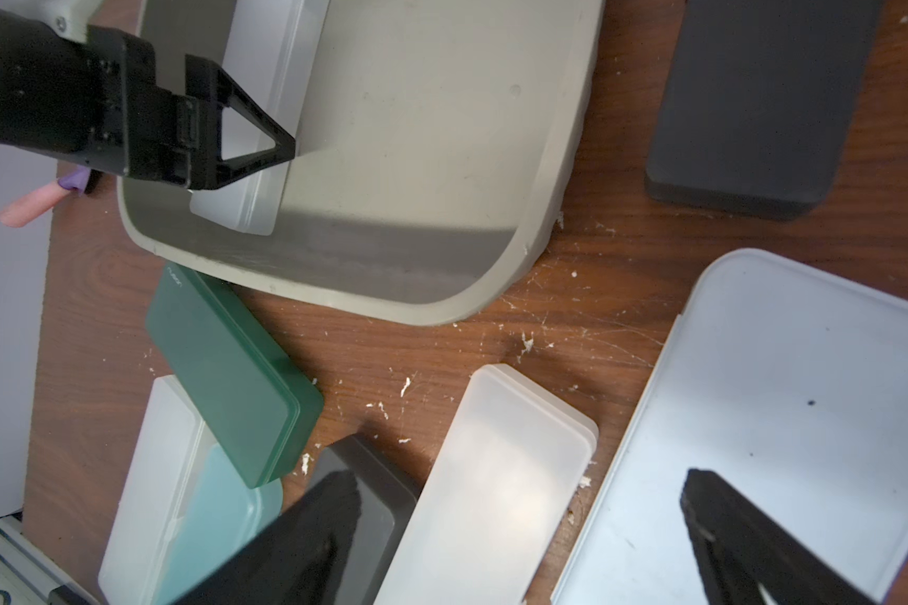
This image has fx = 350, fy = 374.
Question: Current distance from fingertips to the dark green case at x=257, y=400? Answer in centimetres. Digits only.
Answer: 22.7

